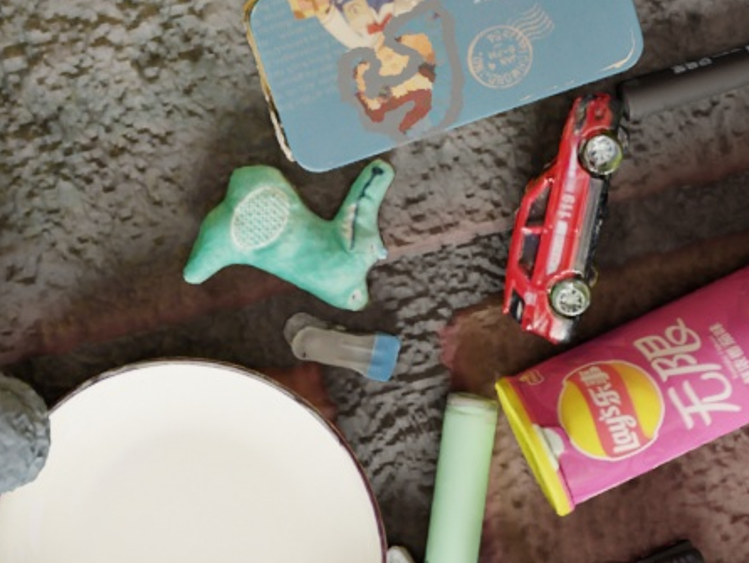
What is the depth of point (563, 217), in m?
0.71
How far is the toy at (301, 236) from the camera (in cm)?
73.5
